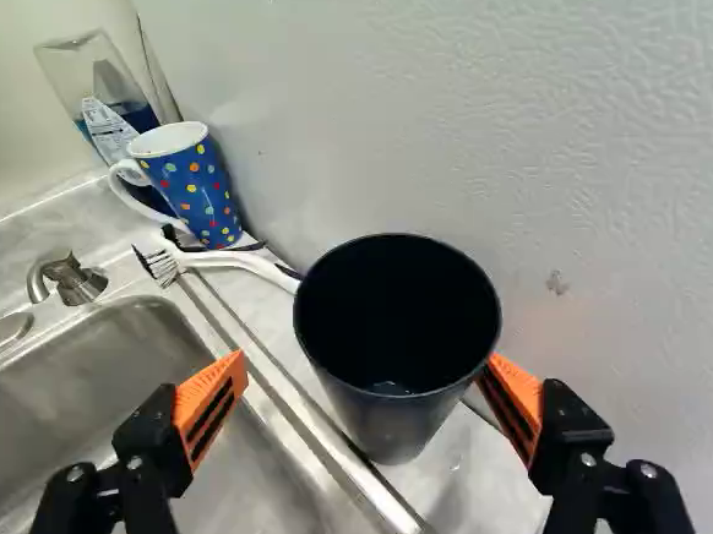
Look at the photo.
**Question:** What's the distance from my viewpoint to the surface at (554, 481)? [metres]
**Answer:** Roughly 0.101 m

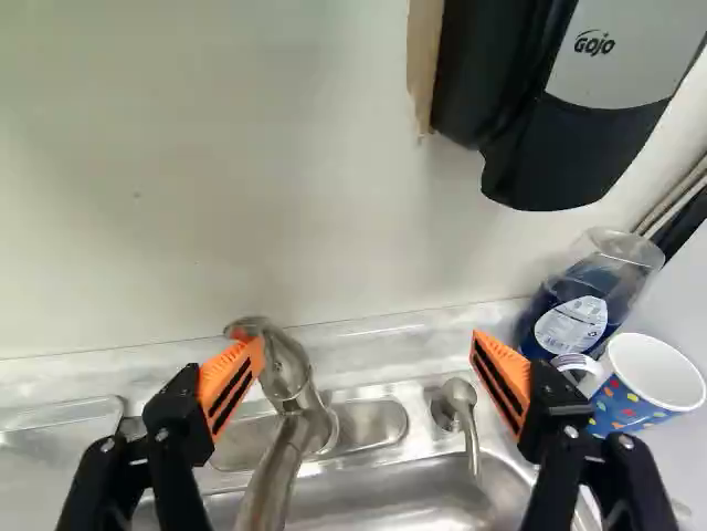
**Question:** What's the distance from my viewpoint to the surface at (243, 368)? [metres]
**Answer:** Roughly 0.156 m

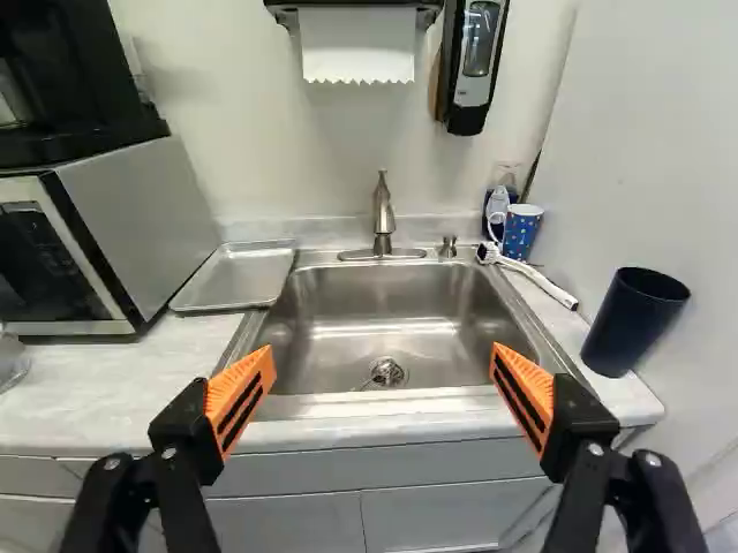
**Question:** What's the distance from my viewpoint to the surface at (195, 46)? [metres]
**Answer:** Roughly 0.600 m

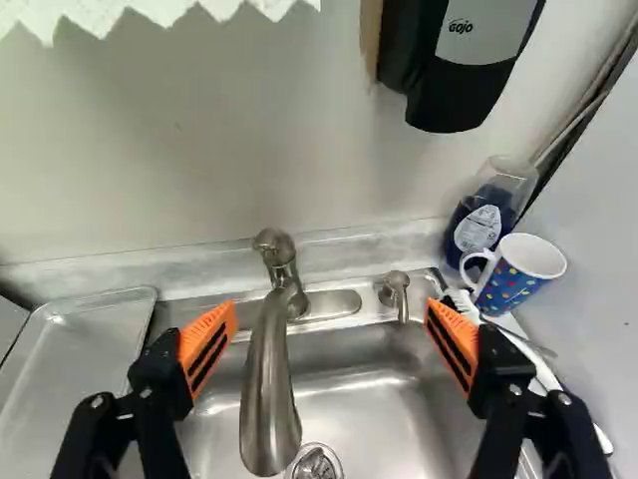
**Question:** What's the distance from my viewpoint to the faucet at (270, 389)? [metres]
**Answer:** Roughly 0.190 m

